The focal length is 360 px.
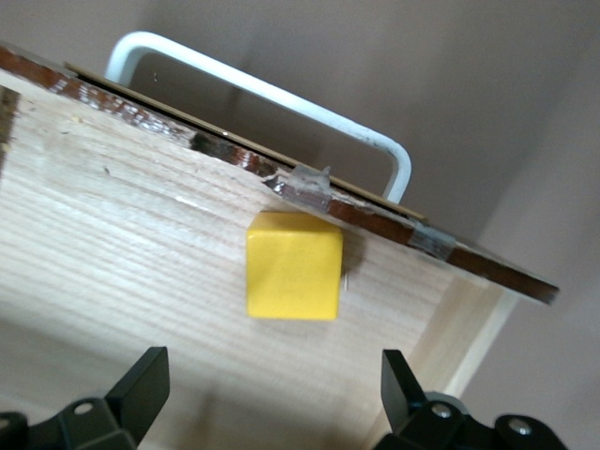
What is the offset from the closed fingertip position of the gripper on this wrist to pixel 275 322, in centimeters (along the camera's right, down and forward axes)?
(-0.8, 0.6, 8.5)

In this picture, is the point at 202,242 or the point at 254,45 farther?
the point at 254,45

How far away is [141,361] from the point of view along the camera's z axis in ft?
0.439

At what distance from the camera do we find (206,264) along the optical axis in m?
0.238

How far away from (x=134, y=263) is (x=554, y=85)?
0.364m

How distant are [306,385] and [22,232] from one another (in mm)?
215

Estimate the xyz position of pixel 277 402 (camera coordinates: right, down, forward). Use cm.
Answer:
(-1.8, 12.9, 26.4)

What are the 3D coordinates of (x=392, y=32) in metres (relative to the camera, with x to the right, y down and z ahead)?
(0.075, -0.162, 0.301)

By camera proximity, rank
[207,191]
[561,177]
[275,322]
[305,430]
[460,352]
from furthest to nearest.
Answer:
[561,177] → [305,430] → [275,322] → [207,191] → [460,352]

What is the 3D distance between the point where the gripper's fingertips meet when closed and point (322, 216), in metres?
0.067

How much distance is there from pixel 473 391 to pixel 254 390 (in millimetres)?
266

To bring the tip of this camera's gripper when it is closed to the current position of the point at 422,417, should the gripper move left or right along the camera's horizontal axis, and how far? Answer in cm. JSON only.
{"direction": "right", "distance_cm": 4.5}

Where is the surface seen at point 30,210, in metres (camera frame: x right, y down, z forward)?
(-0.172, -0.010, 0.227)

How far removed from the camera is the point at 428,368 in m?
0.229

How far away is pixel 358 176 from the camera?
13.17 inches

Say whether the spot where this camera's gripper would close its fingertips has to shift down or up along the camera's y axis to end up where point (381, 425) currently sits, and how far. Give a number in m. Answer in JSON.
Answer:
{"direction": "down", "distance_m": 0.085}

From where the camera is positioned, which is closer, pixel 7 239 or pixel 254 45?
pixel 7 239

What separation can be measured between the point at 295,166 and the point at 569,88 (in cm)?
28.2

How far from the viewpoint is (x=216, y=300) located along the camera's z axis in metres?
0.244

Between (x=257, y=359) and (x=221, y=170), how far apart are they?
0.475 ft

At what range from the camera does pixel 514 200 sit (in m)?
0.337

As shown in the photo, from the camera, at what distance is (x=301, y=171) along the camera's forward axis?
0.539 ft

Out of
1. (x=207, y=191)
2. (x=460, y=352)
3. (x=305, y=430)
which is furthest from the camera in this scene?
(x=305, y=430)

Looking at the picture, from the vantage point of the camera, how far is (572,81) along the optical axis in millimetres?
307

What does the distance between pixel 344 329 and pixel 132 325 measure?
0.477ft

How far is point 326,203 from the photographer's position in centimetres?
16.1

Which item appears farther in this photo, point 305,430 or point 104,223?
point 305,430
